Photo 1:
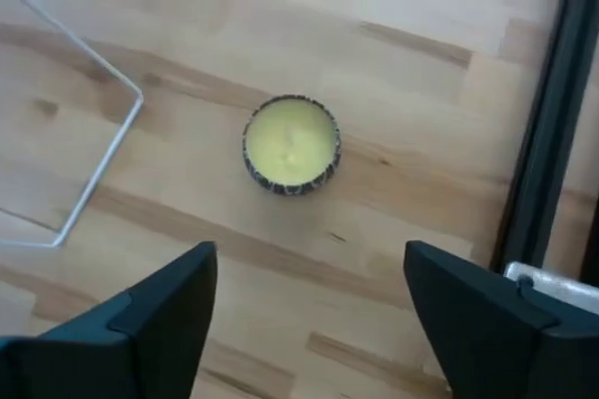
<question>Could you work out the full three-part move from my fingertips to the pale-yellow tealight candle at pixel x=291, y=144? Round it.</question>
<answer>The fingertips need to go 1 cm left, 1 cm up and 13 cm forward.</answer>
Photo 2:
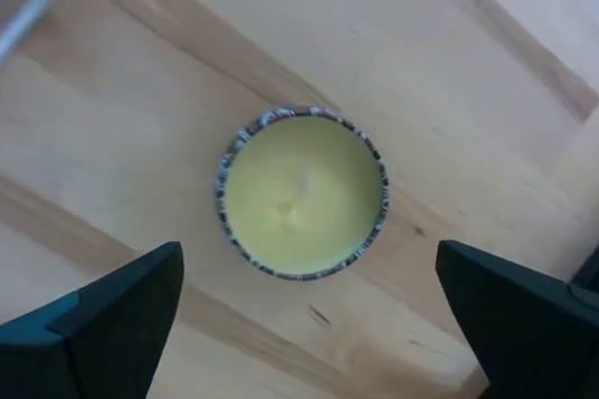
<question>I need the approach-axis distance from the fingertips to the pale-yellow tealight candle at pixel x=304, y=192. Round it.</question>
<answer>About 3 cm along the axis.</answer>
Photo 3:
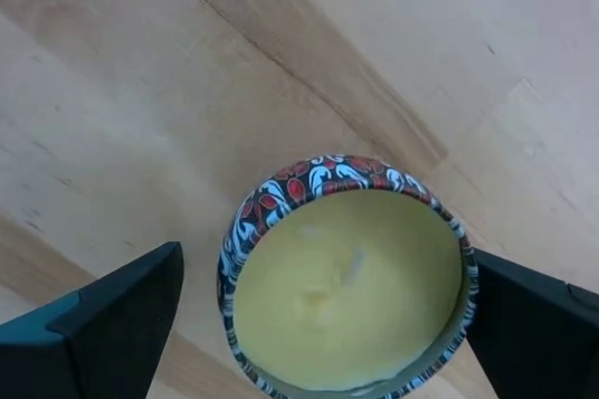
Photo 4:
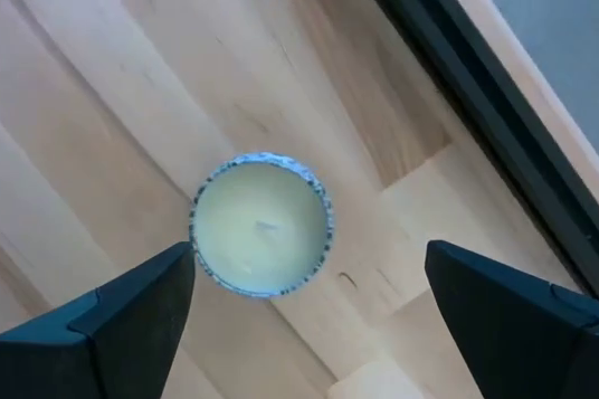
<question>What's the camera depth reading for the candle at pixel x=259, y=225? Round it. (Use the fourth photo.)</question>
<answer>15 cm, roughly.</answer>
